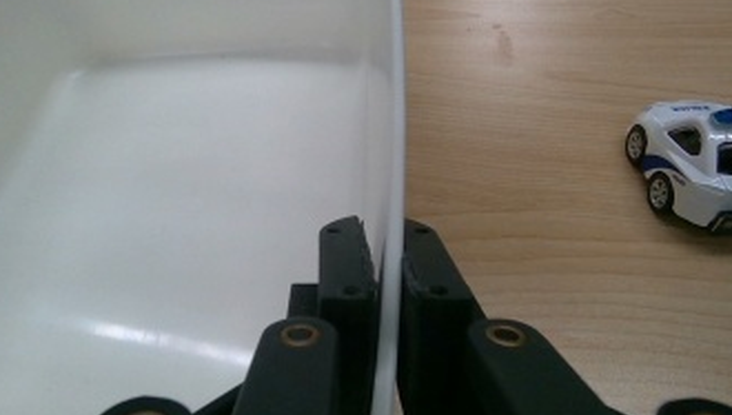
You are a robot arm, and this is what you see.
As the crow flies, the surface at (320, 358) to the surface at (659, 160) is 18.6 cm.
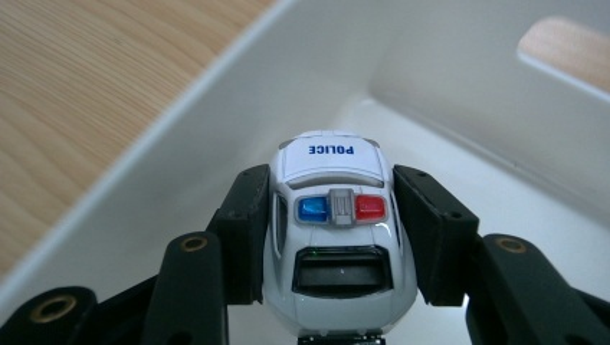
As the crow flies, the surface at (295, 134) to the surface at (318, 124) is 2.1 cm.
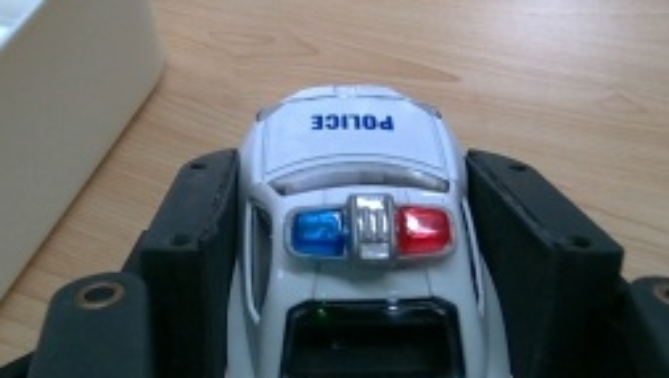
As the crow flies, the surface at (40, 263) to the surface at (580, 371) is 21.3 cm.
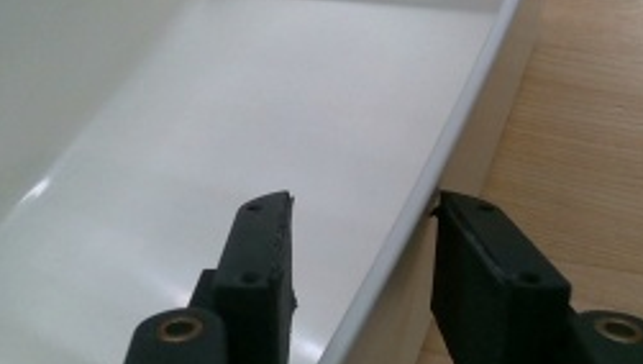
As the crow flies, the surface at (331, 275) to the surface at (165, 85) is 14.0 cm.
